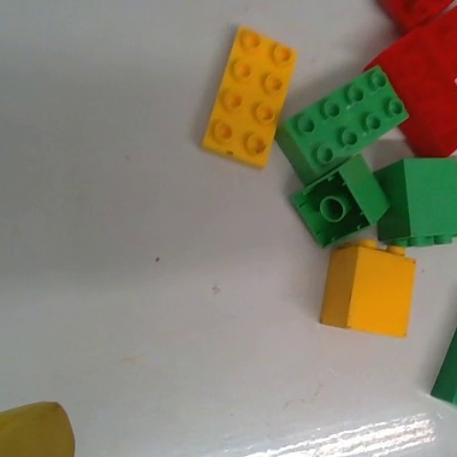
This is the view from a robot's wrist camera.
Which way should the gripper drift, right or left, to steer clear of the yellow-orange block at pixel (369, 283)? Left.
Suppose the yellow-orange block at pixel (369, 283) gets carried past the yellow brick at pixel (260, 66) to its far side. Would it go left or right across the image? Left.
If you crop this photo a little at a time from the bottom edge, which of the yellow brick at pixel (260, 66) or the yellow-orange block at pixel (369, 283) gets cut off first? The yellow-orange block.
